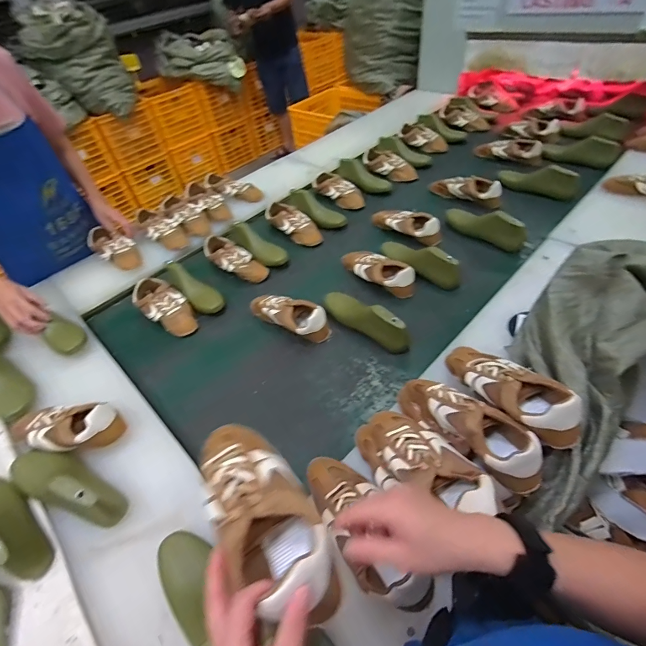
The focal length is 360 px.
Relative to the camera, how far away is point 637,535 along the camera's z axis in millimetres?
671

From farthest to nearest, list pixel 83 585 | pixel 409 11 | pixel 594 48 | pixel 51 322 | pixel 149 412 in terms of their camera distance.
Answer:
pixel 409 11 > pixel 594 48 > pixel 51 322 > pixel 149 412 > pixel 83 585

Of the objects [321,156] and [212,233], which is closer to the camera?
[212,233]

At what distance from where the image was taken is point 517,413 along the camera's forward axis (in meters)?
0.525

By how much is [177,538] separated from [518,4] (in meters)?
2.127

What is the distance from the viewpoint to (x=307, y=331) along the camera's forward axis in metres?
0.832

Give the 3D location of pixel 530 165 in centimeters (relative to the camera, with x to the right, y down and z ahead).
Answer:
(75.3, -57.1, 132.2)

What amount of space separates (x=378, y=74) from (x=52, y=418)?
90.23 inches

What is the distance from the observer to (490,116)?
171.0 cm

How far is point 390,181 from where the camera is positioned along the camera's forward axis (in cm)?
133.3

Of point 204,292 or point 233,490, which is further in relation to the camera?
point 204,292

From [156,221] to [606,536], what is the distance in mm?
1369

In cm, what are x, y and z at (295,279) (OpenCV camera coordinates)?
(-8.0, -12.7, 104.5)

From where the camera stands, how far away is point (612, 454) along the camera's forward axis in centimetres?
68.0

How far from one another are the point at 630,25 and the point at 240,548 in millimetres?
2093

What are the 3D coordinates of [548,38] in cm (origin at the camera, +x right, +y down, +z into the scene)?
(91.7, -115.7, 149.1)

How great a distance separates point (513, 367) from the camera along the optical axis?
59.6cm

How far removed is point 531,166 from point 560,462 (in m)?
1.158

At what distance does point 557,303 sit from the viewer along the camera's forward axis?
0.635 metres

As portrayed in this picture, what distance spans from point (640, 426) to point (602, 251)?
13.38 inches

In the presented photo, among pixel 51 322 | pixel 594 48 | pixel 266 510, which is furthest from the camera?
pixel 594 48

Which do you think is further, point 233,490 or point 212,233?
point 212,233

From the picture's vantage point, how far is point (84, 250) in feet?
3.744
